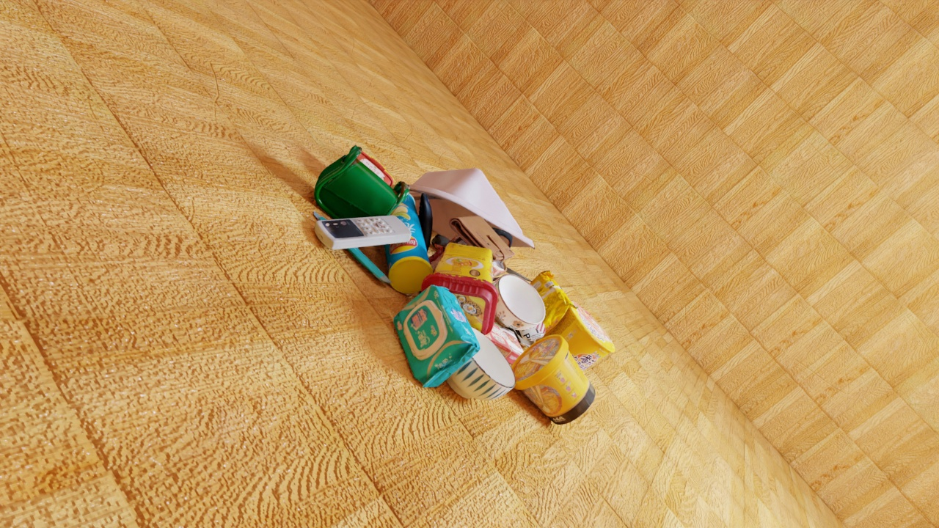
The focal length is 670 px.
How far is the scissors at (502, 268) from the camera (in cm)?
135.6
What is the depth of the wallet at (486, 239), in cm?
118.6
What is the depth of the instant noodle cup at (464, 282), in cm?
105.4
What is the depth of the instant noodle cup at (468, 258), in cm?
123.6
